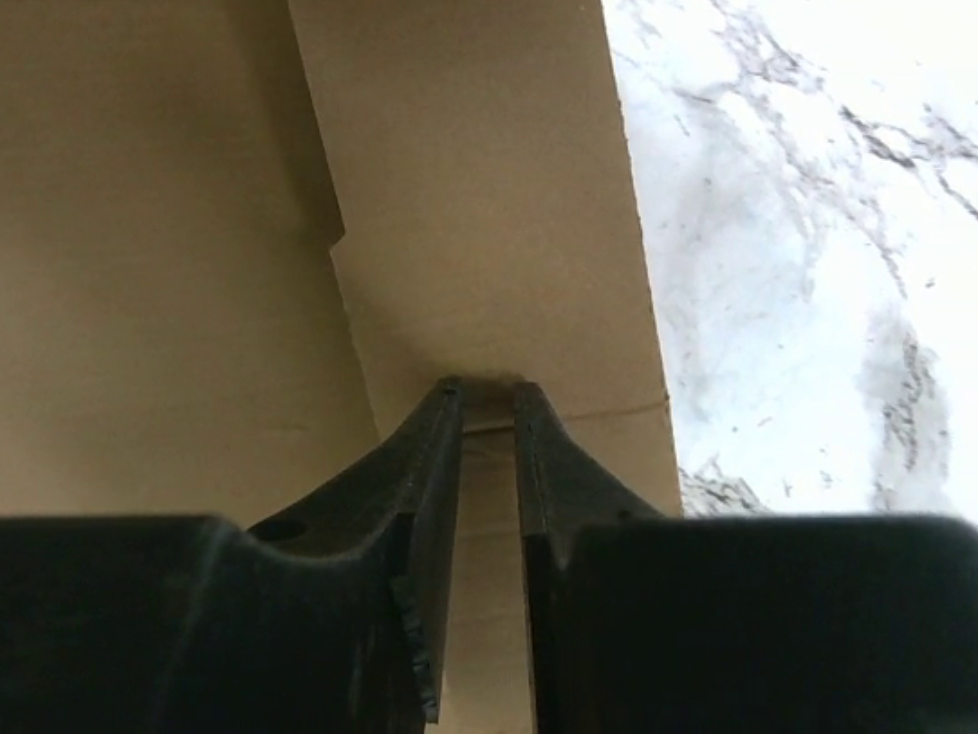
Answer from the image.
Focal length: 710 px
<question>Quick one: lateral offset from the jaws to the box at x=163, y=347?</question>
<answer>8.1 centimeters left</answer>
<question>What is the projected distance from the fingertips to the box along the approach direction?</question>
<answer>2.2 centimeters</answer>
